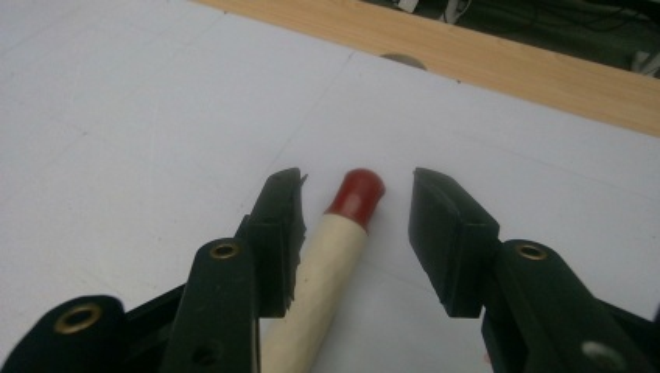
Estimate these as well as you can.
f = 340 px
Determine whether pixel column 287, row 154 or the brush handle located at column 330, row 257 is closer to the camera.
Closer: the brush handle located at column 330, row 257
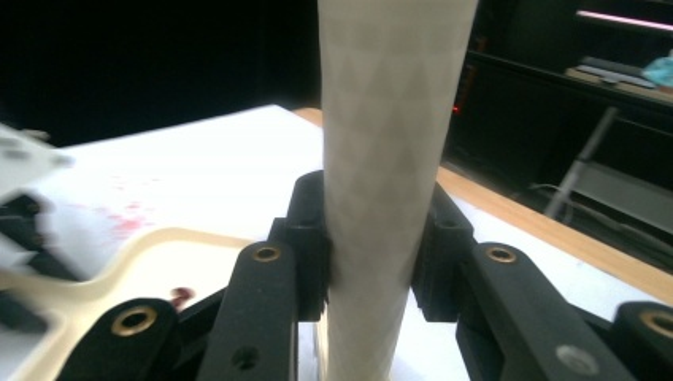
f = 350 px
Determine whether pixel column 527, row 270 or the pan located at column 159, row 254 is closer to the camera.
Closer: pixel column 527, row 270
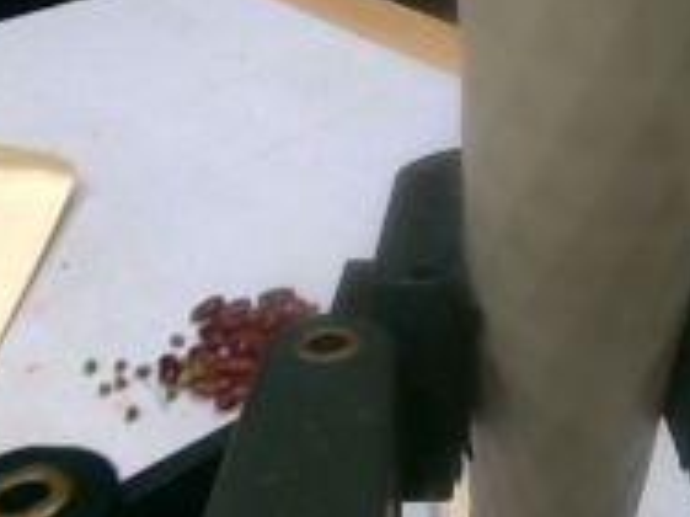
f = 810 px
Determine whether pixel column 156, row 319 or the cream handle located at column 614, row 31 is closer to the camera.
Closer: the cream handle located at column 614, row 31
